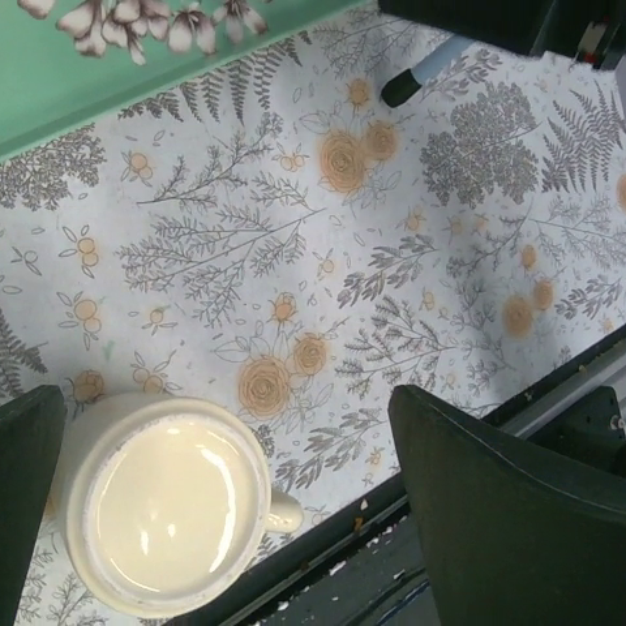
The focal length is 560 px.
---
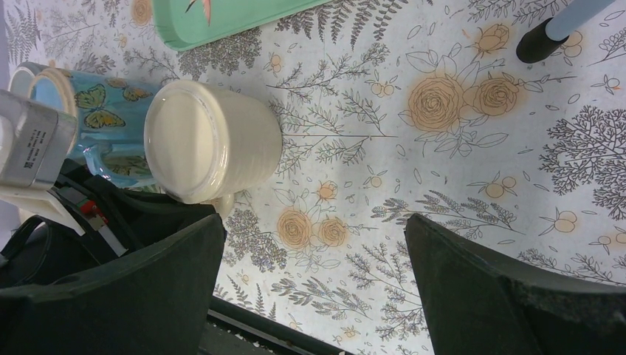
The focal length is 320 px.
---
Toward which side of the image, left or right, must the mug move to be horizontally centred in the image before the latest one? right
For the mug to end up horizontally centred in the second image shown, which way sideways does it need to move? right
